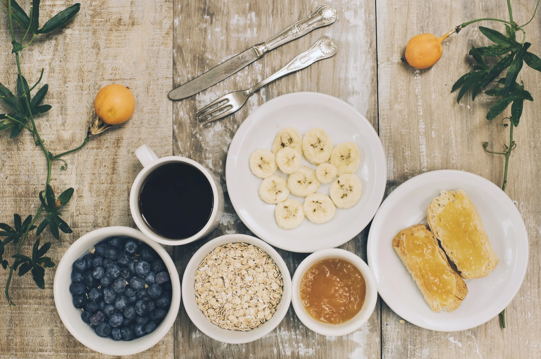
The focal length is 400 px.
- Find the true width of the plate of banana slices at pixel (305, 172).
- 17.6 centimetres
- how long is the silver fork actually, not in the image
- 17.9 centimetres
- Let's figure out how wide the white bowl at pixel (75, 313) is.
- 12.7 centimetres
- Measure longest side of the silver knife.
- 21.5 centimetres
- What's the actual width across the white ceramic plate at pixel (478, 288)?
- 17.6 centimetres
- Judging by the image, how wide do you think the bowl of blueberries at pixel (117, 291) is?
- 13.0 centimetres
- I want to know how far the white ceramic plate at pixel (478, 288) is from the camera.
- 44.9 centimetres
